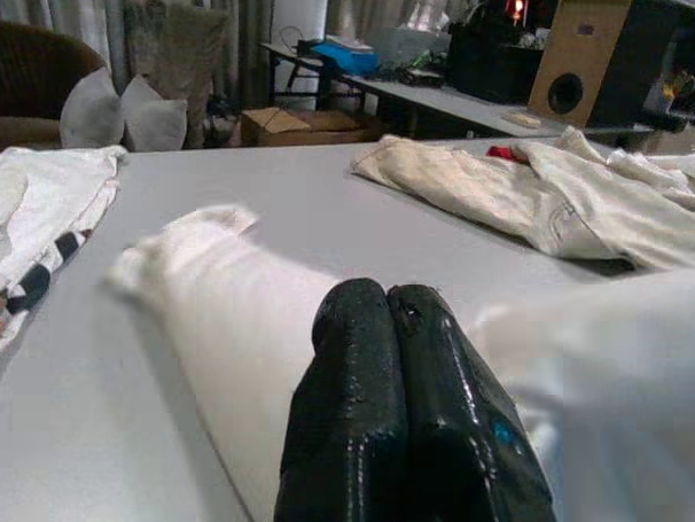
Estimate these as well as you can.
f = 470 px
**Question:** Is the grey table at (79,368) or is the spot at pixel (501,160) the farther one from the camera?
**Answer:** The spot at pixel (501,160)

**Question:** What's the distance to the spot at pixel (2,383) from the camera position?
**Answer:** 29.2 centimeters

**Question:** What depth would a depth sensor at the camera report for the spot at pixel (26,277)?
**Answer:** 36.2 centimeters

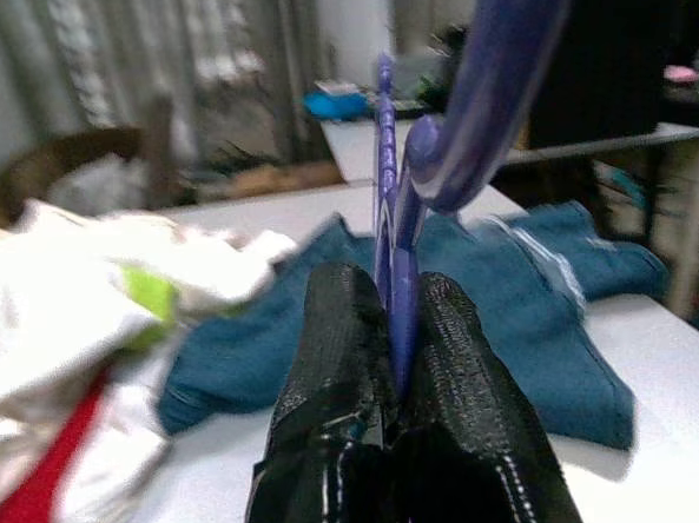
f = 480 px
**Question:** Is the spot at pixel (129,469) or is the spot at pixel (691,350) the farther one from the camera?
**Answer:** The spot at pixel (691,350)

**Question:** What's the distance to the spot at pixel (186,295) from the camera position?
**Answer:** 39.6 centimeters

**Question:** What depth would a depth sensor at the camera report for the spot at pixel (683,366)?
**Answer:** 32.4 centimeters

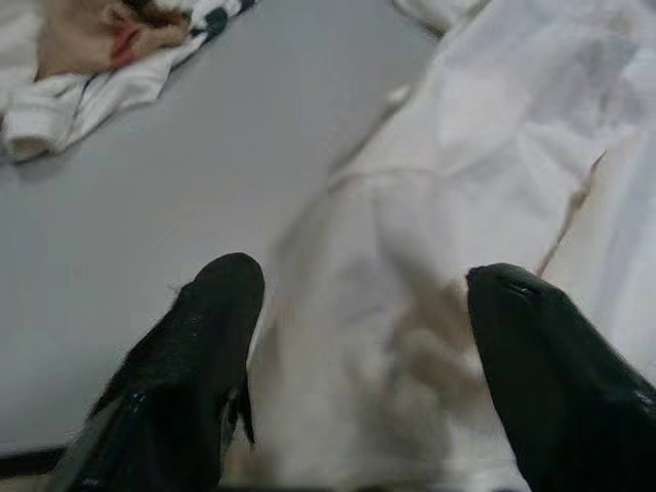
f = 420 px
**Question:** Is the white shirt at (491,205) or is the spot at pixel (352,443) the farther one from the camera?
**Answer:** The white shirt at (491,205)

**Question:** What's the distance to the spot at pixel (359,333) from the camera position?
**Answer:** 10.8 centimeters

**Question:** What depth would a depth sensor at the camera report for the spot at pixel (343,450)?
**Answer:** 10.1 centimeters

